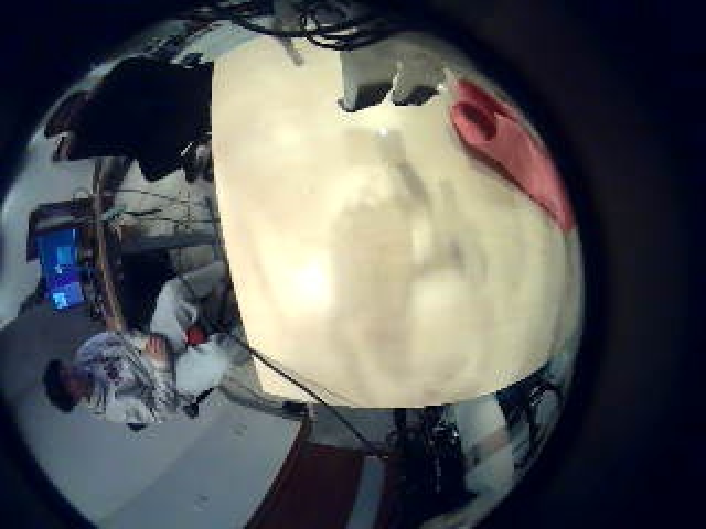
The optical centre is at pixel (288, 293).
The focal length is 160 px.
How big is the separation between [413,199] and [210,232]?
1.344 m

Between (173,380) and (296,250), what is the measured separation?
87.1cm

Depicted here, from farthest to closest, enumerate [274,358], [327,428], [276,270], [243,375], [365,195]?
[243,375]
[327,428]
[274,358]
[276,270]
[365,195]

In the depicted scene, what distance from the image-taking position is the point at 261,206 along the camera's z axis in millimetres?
190

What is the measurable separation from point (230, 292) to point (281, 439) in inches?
54.71

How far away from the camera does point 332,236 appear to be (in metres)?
0.170

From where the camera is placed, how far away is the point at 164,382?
24.01 inches

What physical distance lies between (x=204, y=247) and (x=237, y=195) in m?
1.300

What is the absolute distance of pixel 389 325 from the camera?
172 mm

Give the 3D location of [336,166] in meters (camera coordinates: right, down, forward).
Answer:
(0.051, -0.135, 0.144)

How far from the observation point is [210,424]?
51.47 inches

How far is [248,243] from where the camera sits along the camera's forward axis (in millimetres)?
214

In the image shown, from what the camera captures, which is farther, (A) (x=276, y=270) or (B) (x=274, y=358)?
(B) (x=274, y=358)

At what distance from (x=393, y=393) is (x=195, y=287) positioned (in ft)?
2.752

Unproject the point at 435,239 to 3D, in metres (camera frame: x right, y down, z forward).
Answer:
(0.150, -0.055, 0.127)

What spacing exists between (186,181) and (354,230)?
163.7 cm

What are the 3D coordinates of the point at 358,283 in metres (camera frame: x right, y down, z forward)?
(0.078, -0.011, 0.174)

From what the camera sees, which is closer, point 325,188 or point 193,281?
point 325,188

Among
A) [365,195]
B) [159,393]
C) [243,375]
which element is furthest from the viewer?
[243,375]

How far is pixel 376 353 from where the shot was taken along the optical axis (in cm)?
18.8

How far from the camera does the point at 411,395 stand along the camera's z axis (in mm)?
181

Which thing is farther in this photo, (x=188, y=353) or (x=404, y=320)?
(x=188, y=353)

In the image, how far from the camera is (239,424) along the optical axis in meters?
1.355
